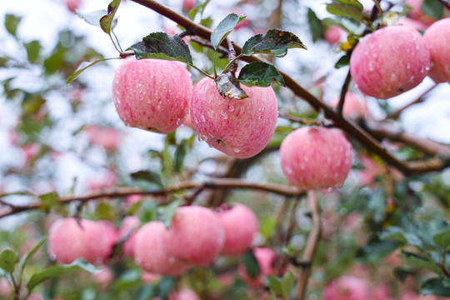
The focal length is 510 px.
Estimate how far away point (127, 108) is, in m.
0.501
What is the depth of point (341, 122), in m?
0.610
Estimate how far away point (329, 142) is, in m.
0.598
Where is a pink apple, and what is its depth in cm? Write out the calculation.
Pixel: (234, 118)
Edges: (191, 107), (274, 129)
Apparent size = sqrt((274 - 191)**2 + (129 - 107)**2) = 86 px
Physical size ~ 7.8 cm
Distance = focal length * physical size / apparent size = 510 * 7.8 / 86 = 46.3 cm
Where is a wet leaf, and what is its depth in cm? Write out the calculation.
Pixel: (272, 43)
Edges: (242, 47), (301, 41)
Apparent size = sqrt((301 - 242)**2 + (47 - 41)**2) = 59 px
Physical size ~ 5.1 cm
Distance = focal length * physical size / apparent size = 510 * 5.1 / 59 = 44.1 cm
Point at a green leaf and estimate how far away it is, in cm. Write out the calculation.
Pixel: (60, 272)
Edges: (27, 284), (94, 266)
Apparent size = sqrt((94 - 27)**2 + (284 - 266)**2) = 69 px
Physical size ~ 8.3 cm
Distance = focal length * physical size / apparent size = 510 * 8.3 / 69 = 61.3 cm
